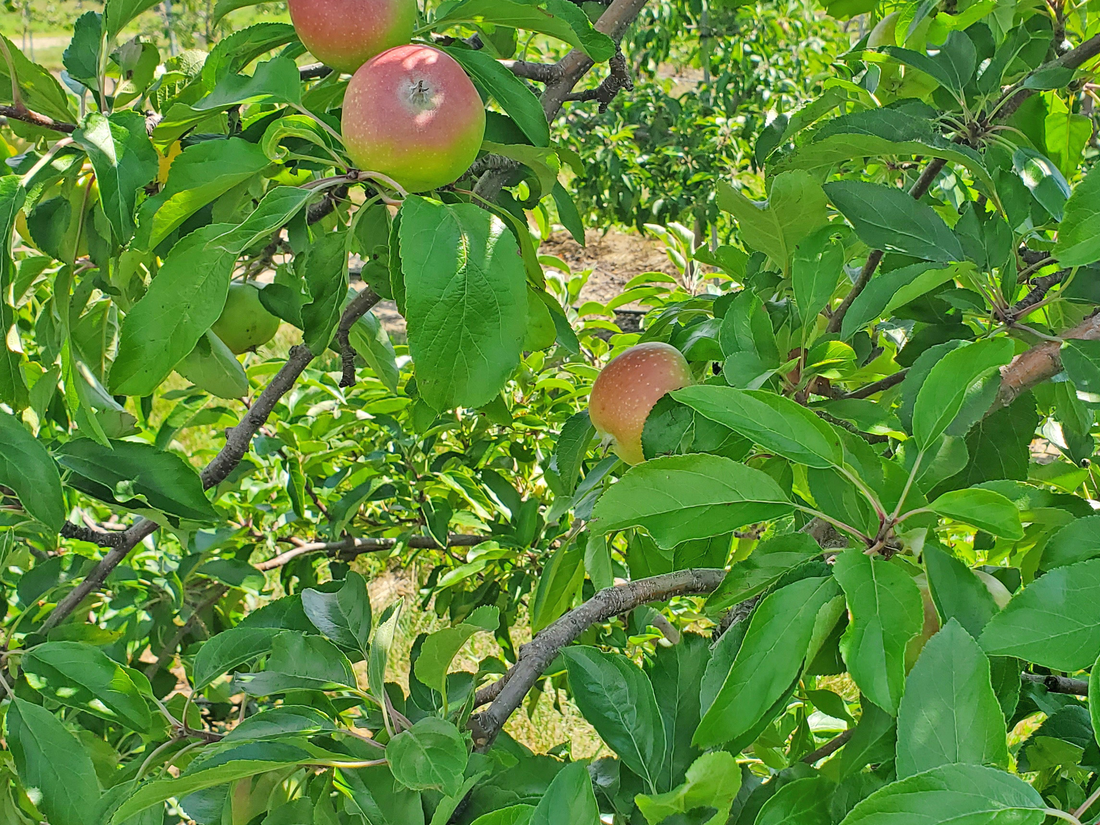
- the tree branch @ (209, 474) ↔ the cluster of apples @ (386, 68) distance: 29 cm
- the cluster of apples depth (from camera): 71 cm
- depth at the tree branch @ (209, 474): 91 cm
